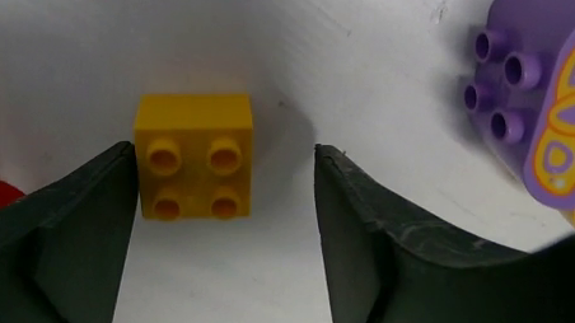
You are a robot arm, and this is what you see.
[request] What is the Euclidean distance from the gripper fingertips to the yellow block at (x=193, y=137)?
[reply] ~0.020 metres
